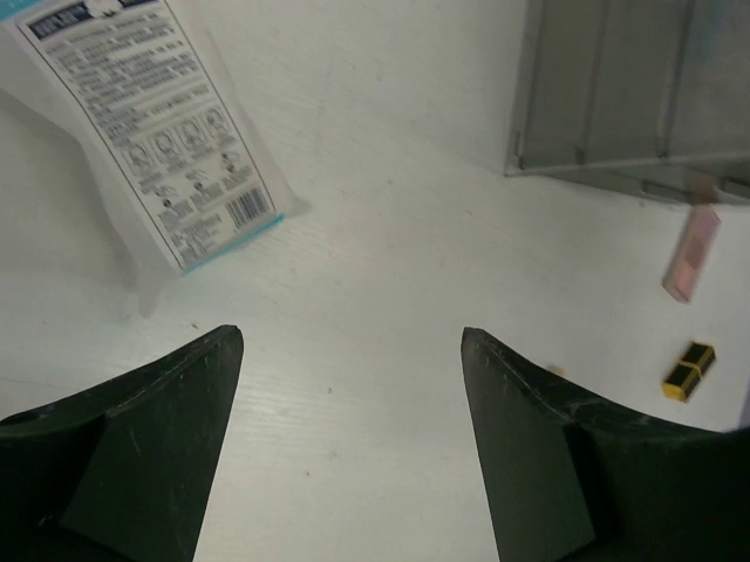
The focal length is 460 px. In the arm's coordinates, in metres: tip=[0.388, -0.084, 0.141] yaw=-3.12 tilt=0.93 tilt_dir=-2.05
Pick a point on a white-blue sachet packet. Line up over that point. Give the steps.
White-blue sachet packet: pixel (154, 130)
Where the gripper would land: (236, 295)
Gap right in the image ≈ -0.044 m
Gap up in the image ≈ 0.075 m
Image right, in the arm's axes = (cos(yaw), sin(yaw)) = (cos(-3.12), sin(-3.12)) = (-1.000, -0.022)
Image up, in the arm's axes = (-sin(yaw), cos(yaw)) = (0.022, -1.000)
Move = gap right * image right + gap up * image up = -0.044 * (-1.000, -0.022) + 0.075 * (0.022, -1.000) = (0.046, -0.074) m
New position = tip + move = (0.388, -0.084) + (0.046, -0.074) = (0.434, -0.158) m
Length of the move = sqrt(0.046^2 + (-0.074)^2) = 0.087 m
Lined up before moving (within 0.02 m)? 0.087 >= 0.02, so no
